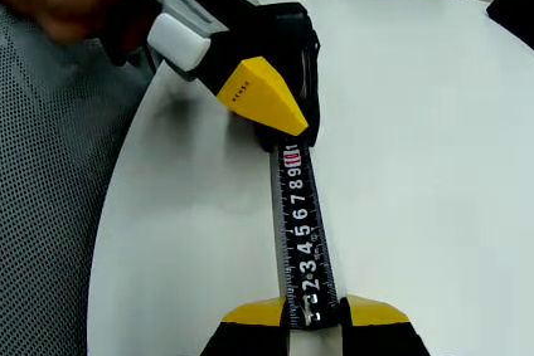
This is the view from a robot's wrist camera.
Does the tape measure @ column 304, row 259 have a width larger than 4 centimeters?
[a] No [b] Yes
a
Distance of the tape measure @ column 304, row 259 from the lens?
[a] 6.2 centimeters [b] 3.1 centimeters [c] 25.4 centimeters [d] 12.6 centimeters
d
